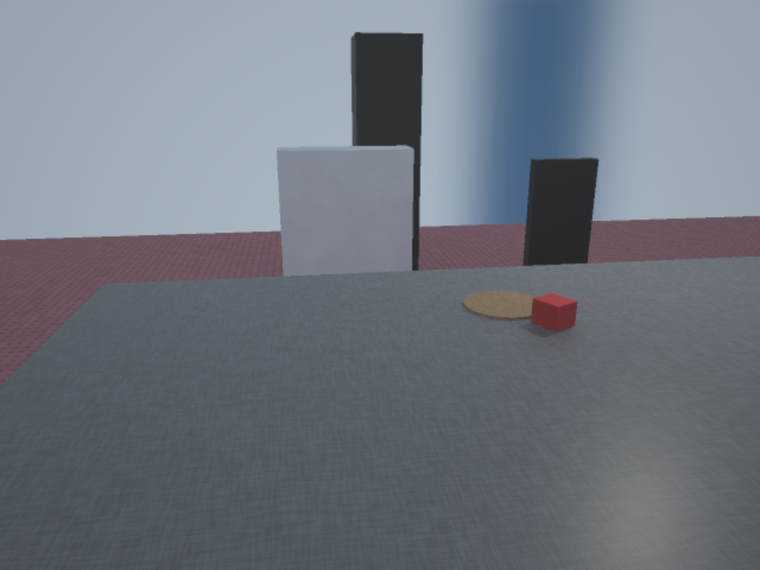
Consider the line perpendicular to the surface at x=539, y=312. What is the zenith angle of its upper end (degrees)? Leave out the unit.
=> 90
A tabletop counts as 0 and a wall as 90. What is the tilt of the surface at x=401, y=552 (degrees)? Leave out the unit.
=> 0
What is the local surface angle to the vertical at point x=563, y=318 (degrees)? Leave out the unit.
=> 0
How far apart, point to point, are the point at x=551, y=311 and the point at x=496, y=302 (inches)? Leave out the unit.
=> 4
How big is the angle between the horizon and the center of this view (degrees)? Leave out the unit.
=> 18
